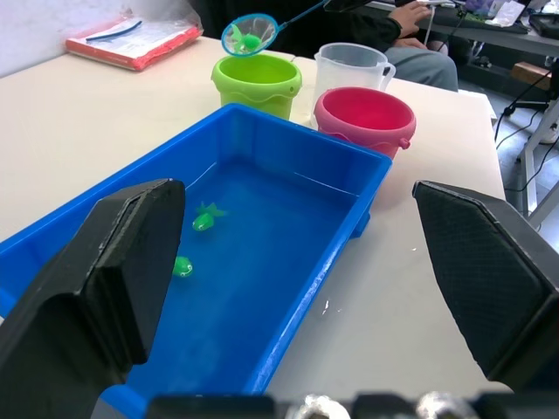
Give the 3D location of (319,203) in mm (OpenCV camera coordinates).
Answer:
(42, -5, 371)

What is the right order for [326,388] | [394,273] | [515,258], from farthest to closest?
[394,273] → [326,388] → [515,258]

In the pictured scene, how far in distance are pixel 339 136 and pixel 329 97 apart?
6.8cm

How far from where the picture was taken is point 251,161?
0.401 metres

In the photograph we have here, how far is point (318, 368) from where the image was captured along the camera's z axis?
0.239 m

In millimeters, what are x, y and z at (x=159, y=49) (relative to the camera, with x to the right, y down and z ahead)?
(-246, -324, 687)

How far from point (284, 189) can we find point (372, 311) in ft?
0.530

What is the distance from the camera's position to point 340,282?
29.8cm

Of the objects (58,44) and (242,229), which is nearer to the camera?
(242,229)

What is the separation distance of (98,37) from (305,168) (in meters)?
0.610

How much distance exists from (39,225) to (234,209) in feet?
0.543

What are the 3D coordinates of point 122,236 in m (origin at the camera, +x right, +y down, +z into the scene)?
(-0.029, 0.005, 0.062)

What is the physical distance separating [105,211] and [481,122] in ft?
2.248

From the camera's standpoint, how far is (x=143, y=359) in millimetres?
69

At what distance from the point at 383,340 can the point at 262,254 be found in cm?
12.3

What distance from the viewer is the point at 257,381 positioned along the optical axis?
17.0cm

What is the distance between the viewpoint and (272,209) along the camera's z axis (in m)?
0.354

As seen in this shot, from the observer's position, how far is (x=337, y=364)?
24.4 cm

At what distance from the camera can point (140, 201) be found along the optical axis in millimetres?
71

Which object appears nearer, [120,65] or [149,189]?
[149,189]

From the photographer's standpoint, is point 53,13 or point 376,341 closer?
point 376,341

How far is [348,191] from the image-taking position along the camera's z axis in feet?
1.187

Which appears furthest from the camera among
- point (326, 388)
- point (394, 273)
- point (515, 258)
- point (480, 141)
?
point (480, 141)
